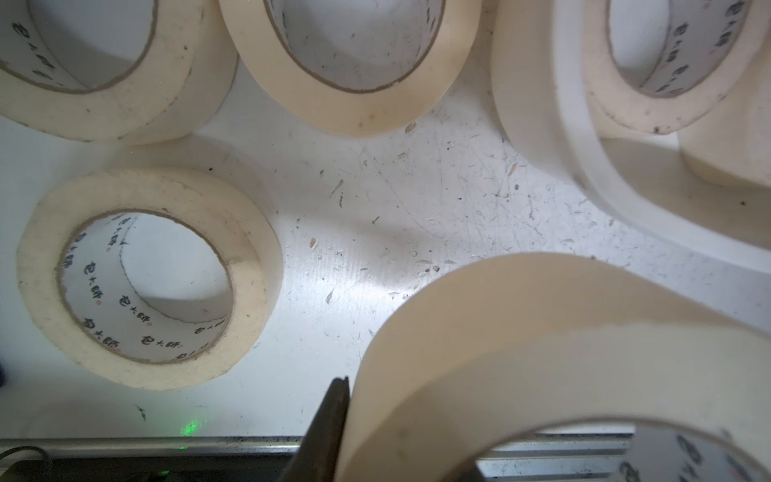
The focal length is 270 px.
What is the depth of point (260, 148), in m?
0.16
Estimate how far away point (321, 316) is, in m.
0.19
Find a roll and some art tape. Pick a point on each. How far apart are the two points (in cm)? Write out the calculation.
Roll: pixel (113, 328), depth ~ 15.0 cm
Art tape: pixel (159, 101), depth ~ 11.8 cm
Difference across the image ~ 11.6 cm
Depth difference = 15.0 - 11.8 = 3.2 cm
Total distance = sqrt(difference across the image**2 + depth difference**2) = sqrt(11.6**2 + 3.2**2) = 12.0 cm
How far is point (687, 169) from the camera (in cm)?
19.7
